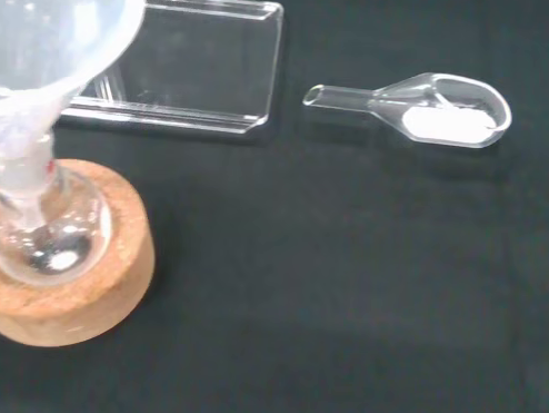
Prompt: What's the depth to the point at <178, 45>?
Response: Approx. 40.2 cm.

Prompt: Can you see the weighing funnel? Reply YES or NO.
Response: YES.

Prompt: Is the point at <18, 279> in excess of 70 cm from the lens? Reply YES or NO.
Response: NO.

